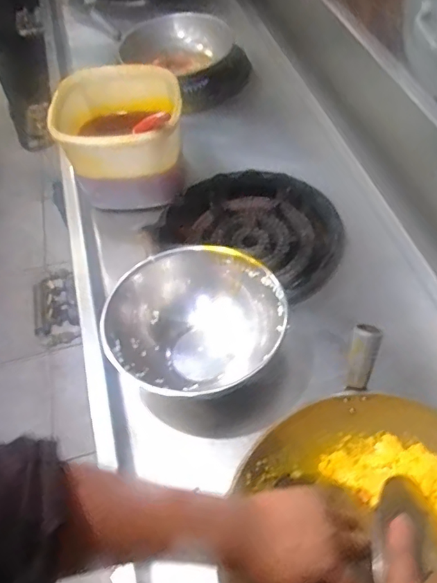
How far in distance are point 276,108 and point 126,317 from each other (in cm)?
59.3

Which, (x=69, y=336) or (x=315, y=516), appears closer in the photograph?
(x=315, y=516)

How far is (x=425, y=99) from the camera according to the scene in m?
0.801

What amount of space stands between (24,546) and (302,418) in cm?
33.7

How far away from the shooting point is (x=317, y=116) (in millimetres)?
1035

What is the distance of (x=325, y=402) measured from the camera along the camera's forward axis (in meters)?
0.573

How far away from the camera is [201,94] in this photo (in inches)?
47.80

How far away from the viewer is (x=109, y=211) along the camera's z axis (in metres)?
0.958

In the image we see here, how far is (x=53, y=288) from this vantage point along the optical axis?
932 millimetres

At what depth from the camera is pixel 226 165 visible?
108.6cm

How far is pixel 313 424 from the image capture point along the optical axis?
579 millimetres

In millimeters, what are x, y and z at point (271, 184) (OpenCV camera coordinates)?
(108, -211, 986)

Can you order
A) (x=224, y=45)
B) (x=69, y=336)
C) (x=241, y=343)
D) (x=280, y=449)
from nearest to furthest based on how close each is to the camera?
1. (x=280, y=449)
2. (x=241, y=343)
3. (x=69, y=336)
4. (x=224, y=45)

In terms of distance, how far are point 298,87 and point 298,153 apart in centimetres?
13.4

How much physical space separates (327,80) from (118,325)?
28.72 inches

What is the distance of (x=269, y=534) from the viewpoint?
15.36 inches

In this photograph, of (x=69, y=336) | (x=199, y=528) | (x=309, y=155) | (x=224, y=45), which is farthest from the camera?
(x=224, y=45)

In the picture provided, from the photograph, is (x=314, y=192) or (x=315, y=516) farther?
(x=314, y=192)

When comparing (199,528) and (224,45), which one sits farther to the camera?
(224,45)

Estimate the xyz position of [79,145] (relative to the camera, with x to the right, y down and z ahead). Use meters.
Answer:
(-0.233, -0.245, 0.867)

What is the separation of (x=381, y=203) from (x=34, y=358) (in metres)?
1.279

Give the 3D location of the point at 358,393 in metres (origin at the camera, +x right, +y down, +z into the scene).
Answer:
(0.169, 0.124, 0.578)

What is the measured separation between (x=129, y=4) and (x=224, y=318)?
1.189m
